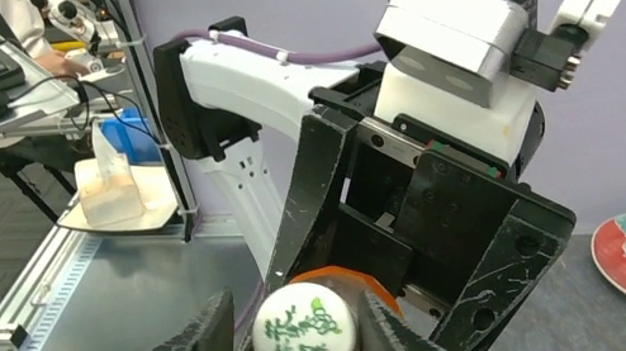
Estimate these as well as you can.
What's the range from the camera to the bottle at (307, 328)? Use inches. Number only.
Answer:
5.3
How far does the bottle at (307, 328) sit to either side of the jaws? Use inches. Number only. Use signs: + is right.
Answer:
0.1
